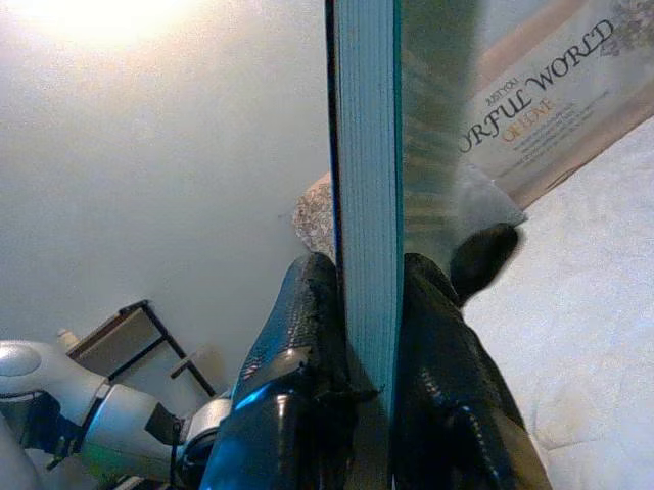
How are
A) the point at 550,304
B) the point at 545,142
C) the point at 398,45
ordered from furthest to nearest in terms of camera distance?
1. the point at 545,142
2. the point at 550,304
3. the point at 398,45

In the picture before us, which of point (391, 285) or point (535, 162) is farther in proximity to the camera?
point (535, 162)

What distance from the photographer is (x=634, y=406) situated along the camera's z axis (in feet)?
1.391

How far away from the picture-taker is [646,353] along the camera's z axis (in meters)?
0.466

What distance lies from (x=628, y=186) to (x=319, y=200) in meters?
0.825

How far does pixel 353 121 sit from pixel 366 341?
0.035 m

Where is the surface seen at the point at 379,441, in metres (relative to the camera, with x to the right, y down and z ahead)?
(0.009, 0.033, 0.068)

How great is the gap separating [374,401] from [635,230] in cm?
86.9

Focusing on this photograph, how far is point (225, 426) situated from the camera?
0.060 meters

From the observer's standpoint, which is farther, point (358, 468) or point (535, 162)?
point (535, 162)

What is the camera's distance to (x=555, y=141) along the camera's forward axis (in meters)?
1.214

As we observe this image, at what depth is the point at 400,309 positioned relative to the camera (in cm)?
6.8

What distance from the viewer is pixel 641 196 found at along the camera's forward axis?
82.7cm

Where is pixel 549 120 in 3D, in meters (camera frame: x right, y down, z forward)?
(0.659, -0.362, 1.219)

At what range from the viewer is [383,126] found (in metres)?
0.064

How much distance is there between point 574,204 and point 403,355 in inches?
43.39

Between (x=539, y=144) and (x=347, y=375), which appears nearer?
(x=347, y=375)

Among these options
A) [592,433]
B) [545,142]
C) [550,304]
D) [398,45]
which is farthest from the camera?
[545,142]

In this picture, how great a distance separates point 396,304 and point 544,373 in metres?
0.608

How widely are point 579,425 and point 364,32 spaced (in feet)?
1.758

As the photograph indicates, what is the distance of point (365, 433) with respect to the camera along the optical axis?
6.8cm

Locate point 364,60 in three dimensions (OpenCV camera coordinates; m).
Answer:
(0.006, -0.028, 0.063)

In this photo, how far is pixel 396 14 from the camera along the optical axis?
6.2 centimetres
